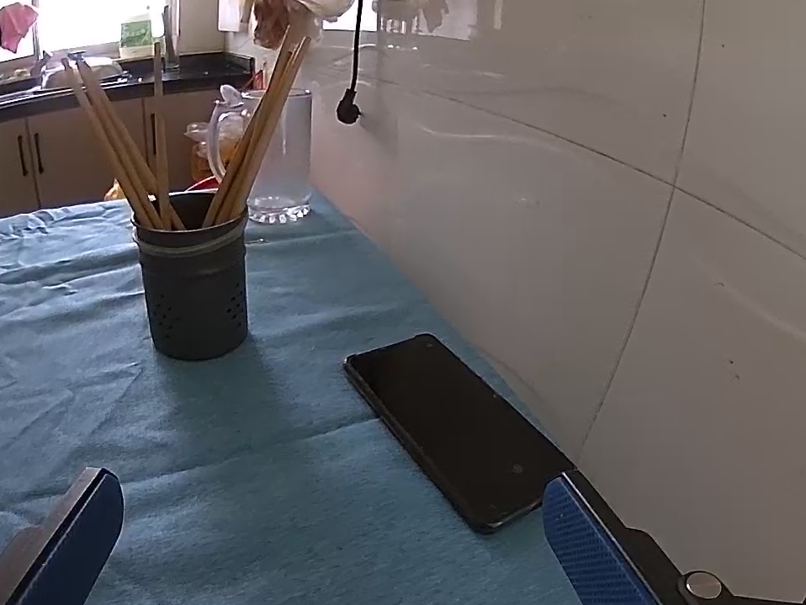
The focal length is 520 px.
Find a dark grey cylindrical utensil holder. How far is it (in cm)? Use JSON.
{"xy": [194, 276], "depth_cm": 32.8}
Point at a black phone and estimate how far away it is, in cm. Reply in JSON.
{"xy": [479, 450], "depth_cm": 28.4}
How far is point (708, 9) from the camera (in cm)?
22.9
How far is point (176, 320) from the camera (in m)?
0.34
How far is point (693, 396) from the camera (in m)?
0.32
